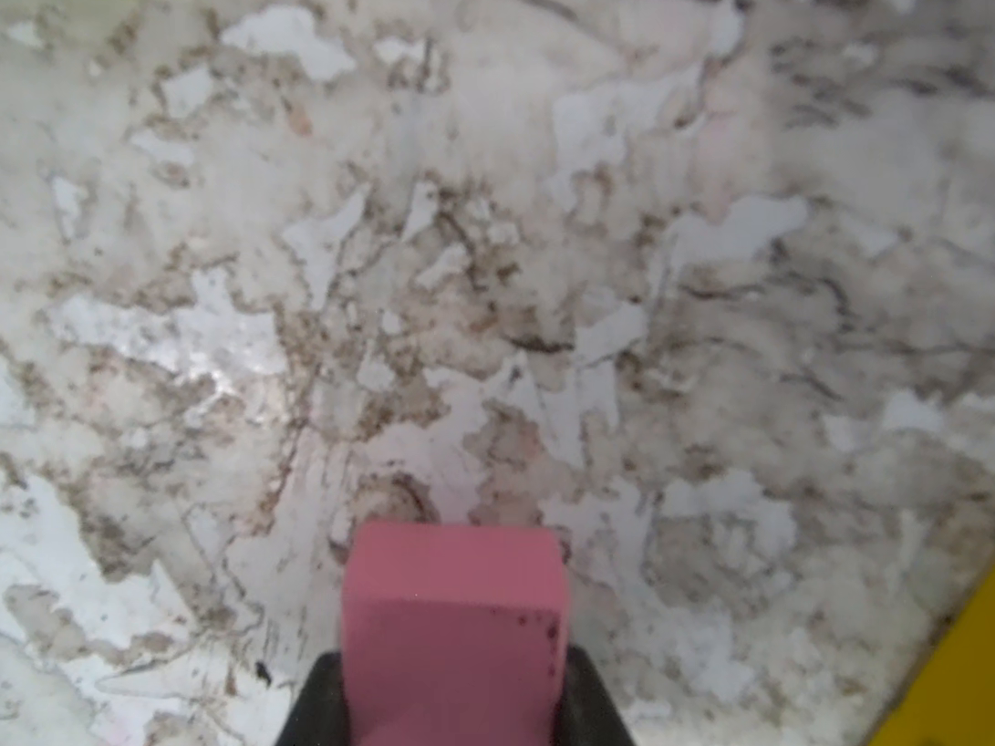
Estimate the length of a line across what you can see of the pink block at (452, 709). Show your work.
Actual span ≈ 2.7 cm
Endpoints: (349, 707), (554, 712)
Span in the image = sqrt((554 - 349)^2 + (712 - 707)^2) = 205 px
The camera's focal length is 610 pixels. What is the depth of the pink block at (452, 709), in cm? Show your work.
Distance from the camera = focal length * actual span / span in the image = 610 * 2.7 / 205 = 8.0 cm
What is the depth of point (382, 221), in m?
0.076
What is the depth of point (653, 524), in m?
0.088
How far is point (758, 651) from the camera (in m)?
0.094
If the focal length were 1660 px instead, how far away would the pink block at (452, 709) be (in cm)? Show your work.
Distance from the camera = focal length * actual span / span in the image = 1660 * 2.7 / 205 = 21.9 cm
